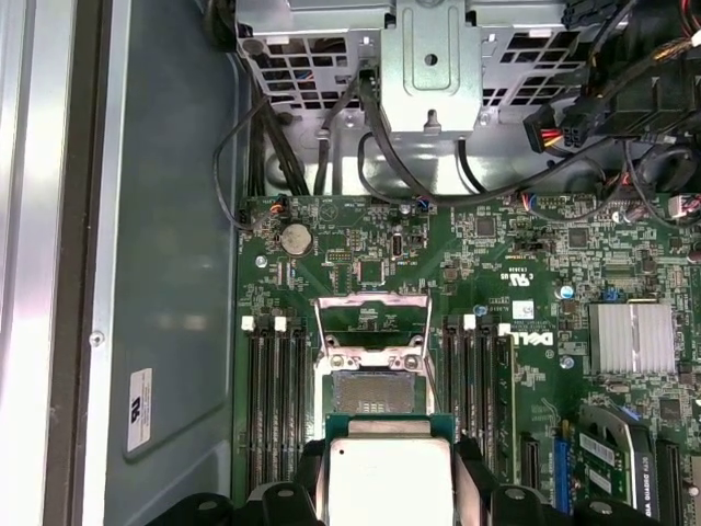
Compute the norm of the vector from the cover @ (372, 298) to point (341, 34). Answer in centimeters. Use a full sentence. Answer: The cover @ (372, 298) and point (341, 34) sit about 14.0 cm from each other.
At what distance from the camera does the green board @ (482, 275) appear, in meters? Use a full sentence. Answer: From the viewpoint of this photo, the green board @ (482, 275) is 0.278 m away.
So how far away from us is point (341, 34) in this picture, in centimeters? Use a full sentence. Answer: The camera is separated from point (341, 34) by 21.7 cm.
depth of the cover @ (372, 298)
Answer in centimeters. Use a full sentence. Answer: Relative to the camera, the cover @ (372, 298) sits at a depth of 25.2 cm.
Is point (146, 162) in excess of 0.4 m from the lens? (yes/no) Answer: No
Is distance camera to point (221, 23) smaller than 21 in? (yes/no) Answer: Yes
